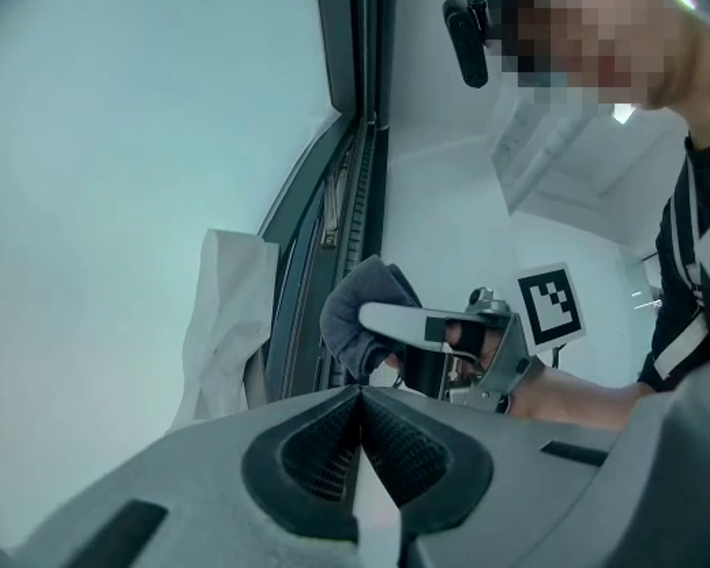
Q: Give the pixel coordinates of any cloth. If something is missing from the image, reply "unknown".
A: 352,313
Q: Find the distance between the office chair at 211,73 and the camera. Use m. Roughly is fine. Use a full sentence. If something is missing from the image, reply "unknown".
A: unknown
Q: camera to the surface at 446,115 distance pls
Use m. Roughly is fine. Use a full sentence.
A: From the look of it, the surface at 446,115 is 0.42 metres from the camera.
